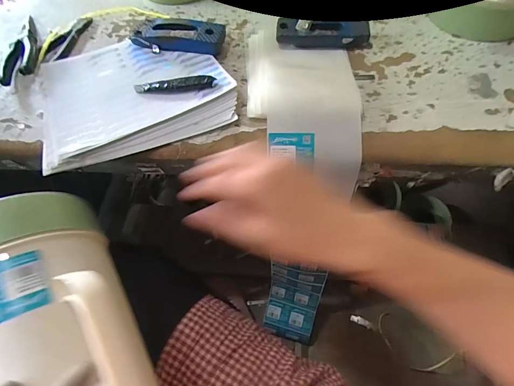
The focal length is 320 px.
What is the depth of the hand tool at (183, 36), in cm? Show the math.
Opposite edges: (131, 34), (225, 38)
Actual span across the view ≈ 14.3 cm
Span in the image = √((225 − 131)² + (38 − 34)²) = 94 px
Distance = focal length × actual span / span in the image = 320 × 14.3 / 94 = 48.7 cm
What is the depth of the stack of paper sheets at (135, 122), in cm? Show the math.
Opposite edges: (43, 137), (236, 82)
Actual span across the view ≈ 27.5 cm
Span in the image = √((236 − 43)² + (137 − 82)²) = 201 px
Distance = focal length × actual span / span in the image = 320 × 27.5 / 201 = 43.8 cm
